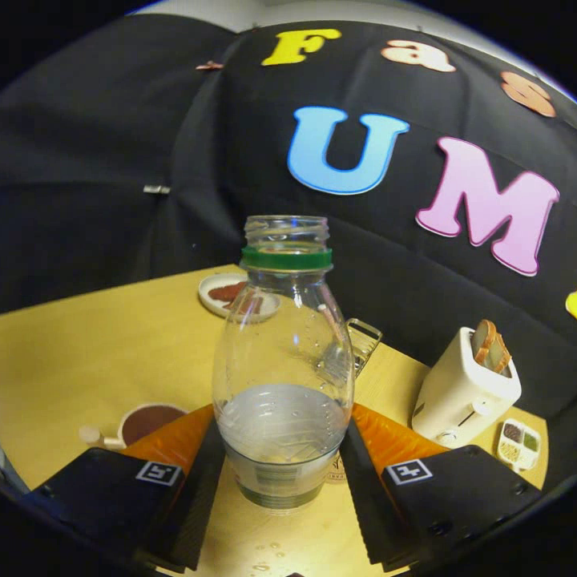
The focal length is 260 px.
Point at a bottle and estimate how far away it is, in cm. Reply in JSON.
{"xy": [283, 359], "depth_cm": 9.0}
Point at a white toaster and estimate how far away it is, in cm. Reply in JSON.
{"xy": [468, 393], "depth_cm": 25.4}
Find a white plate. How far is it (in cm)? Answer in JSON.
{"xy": [215, 281], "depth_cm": 65.4}
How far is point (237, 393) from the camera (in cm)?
9.2
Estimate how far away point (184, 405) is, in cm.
29.9
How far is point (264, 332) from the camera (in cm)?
9.0
